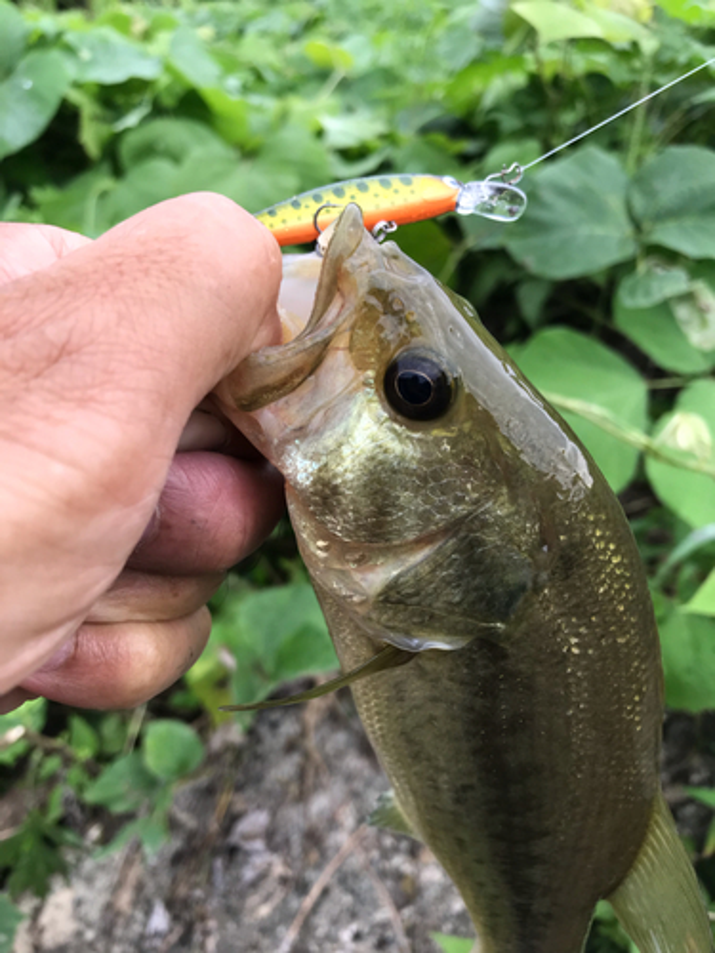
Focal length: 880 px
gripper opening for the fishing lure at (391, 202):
1.0 cm
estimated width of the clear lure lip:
0.7 cm
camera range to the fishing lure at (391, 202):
16.4 cm
